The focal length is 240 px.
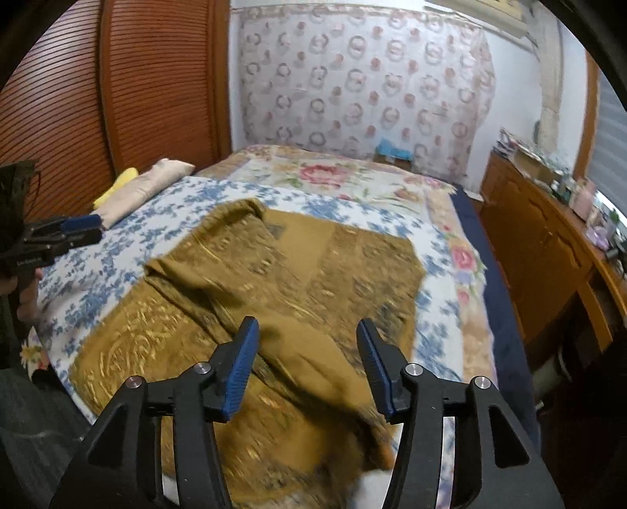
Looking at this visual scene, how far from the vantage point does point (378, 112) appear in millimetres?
1689

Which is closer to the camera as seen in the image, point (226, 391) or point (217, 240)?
point (226, 391)

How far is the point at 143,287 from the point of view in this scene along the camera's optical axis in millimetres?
218

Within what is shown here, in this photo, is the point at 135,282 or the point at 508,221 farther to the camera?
the point at 508,221

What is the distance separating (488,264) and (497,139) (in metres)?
1.597

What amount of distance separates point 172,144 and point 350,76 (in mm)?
1508

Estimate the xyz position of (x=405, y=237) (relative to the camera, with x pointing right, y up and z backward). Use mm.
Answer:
(151, 33, -347)

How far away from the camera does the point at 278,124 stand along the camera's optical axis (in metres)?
2.002

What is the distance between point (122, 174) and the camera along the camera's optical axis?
62.3 cm

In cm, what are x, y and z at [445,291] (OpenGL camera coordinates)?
(17.4, -4.0, -26.5)

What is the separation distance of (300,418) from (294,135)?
2.274 metres

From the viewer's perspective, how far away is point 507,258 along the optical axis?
118.5 cm

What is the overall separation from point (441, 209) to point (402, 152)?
99.0 cm

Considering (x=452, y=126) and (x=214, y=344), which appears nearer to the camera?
(x=214, y=344)

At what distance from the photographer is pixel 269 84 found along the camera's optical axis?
176.0 centimetres

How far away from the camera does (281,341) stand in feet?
0.538

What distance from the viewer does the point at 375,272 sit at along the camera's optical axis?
272 mm
